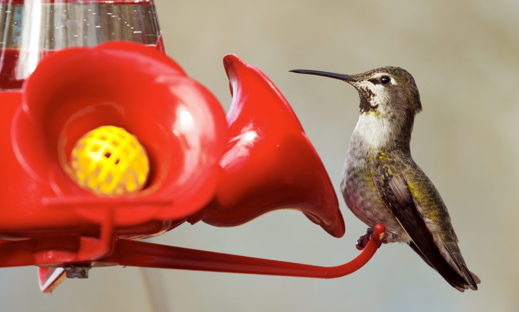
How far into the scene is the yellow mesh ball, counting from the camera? 23.0 centimetres
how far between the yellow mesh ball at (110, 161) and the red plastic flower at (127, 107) 2.3 centimetres
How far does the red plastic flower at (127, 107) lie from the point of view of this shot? 24.7 centimetres
